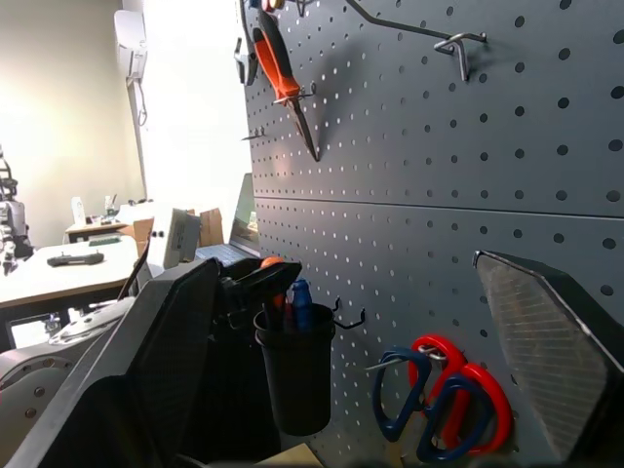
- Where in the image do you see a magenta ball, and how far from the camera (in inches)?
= Magenta ball not visible
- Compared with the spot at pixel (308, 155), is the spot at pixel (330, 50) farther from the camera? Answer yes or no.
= No
